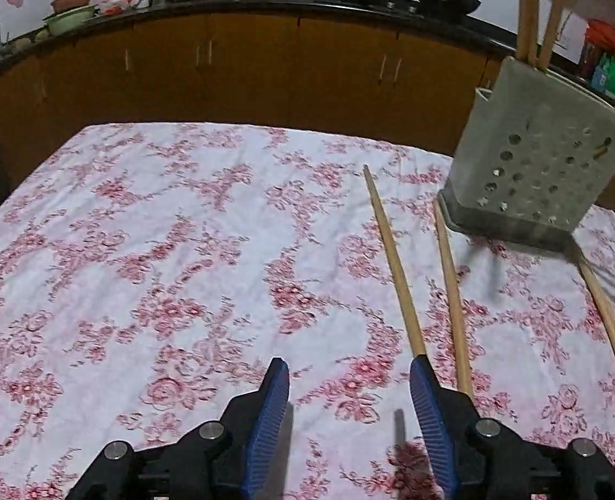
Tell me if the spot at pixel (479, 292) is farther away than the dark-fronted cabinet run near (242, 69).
No.
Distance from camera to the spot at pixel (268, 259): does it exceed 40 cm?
No.
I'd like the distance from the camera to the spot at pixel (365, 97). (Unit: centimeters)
125.7 cm.
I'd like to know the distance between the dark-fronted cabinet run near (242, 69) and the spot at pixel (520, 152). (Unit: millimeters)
1306 mm.
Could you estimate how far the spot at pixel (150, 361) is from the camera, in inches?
5.8 in.
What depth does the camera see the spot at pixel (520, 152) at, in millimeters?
193 mm.
